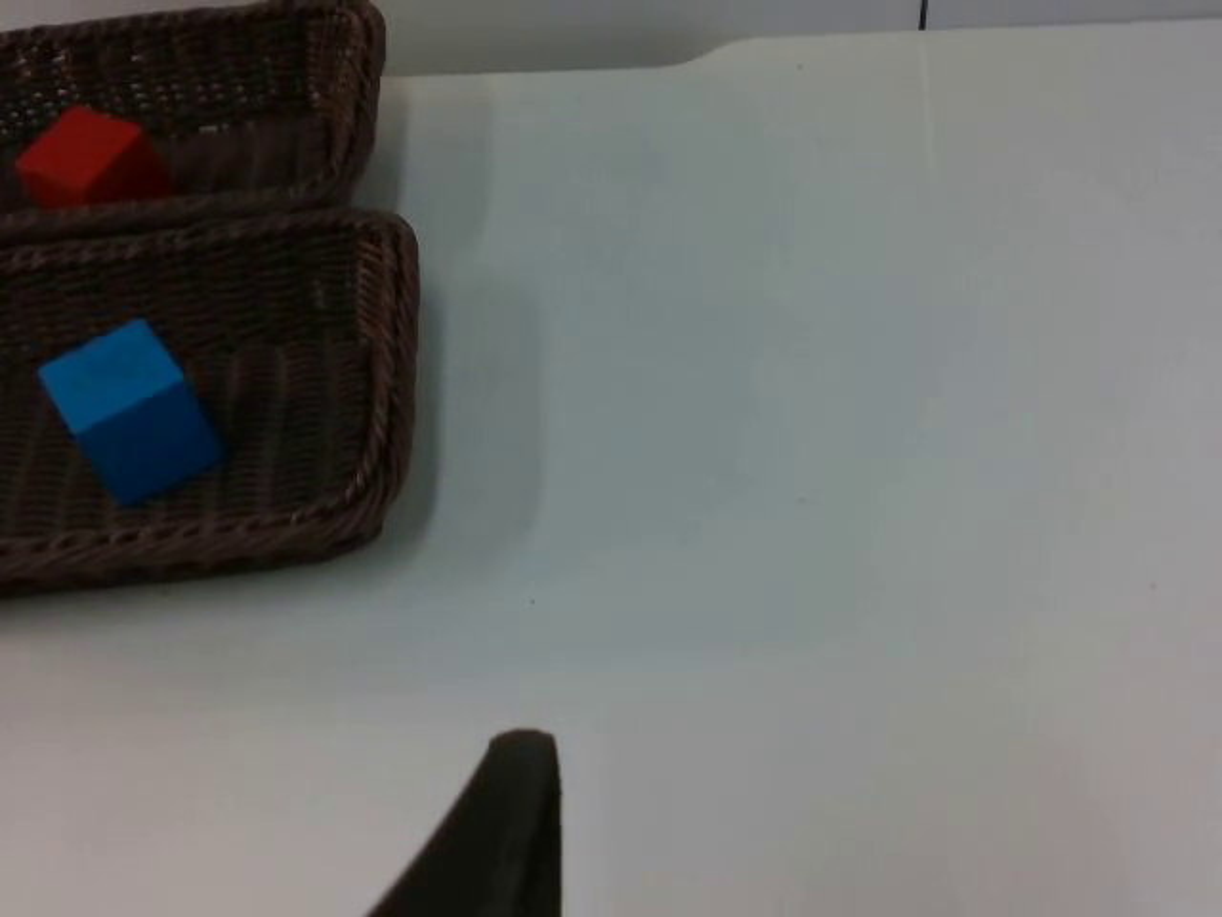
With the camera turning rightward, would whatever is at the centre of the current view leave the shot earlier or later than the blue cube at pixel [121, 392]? Later.
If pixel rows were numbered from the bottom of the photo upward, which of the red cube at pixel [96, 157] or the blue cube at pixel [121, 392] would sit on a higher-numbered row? The red cube.
